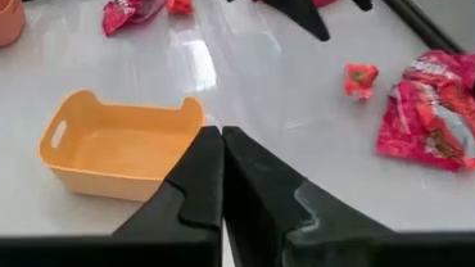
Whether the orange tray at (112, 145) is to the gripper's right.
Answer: nope
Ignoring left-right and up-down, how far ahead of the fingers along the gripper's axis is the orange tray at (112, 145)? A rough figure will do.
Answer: About 31 centimeters, forward only.
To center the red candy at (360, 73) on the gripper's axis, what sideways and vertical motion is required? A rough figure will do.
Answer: Move the gripper 19 centimeters right and 10 centimeters down.
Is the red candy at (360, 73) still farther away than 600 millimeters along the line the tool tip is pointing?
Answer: nope
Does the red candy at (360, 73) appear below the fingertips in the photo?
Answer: Nope.
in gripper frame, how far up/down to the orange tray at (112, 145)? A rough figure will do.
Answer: You'd move 17 centimeters down.
